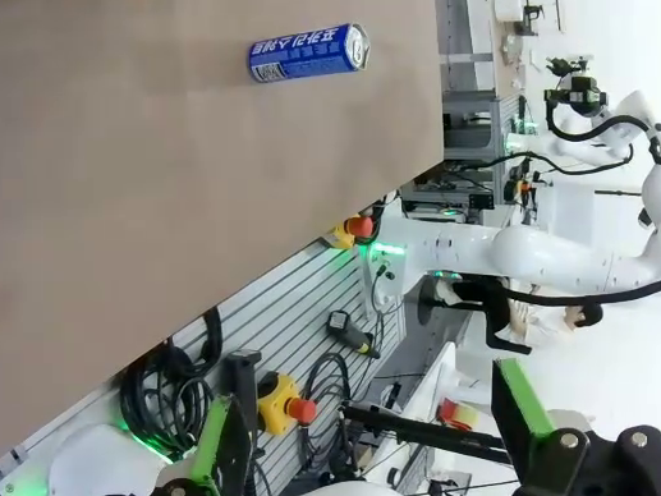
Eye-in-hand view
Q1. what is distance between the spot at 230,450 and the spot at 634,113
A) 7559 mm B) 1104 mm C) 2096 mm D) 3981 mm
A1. B) 1104 mm

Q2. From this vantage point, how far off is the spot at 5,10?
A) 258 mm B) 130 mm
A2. A) 258 mm

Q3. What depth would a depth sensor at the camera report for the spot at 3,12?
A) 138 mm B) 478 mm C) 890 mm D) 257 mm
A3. D) 257 mm

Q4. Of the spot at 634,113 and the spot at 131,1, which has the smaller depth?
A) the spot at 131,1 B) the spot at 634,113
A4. A) the spot at 131,1

